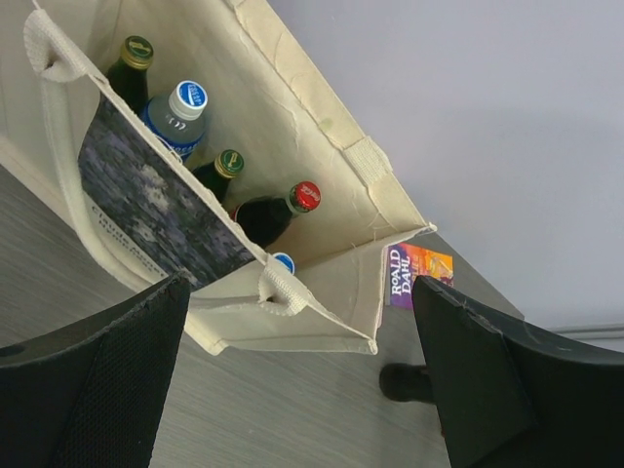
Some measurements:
[request] In image pixel coordinates, with x growing rightward, does the green-capped bottle @ (127, 75) have a smaller x value than the red cap @ (306, 194)?
[reply] yes
[request] Which of the blue-capped bottle @ (174, 116) or the cola bottle @ (265, 216) sits with a smaller gap to the image's upper border?
[reply] the blue-capped bottle
[request] If the blue-capped bottle @ (174, 116) tows the red cap @ (306, 194) behind it, which way is the pair heading in the image, right or left?
[reply] left
[request] Starting from the middle of the photo, should the arm slide left or right to avoid the blue-capped bottle @ (174, 116)?
[reply] right
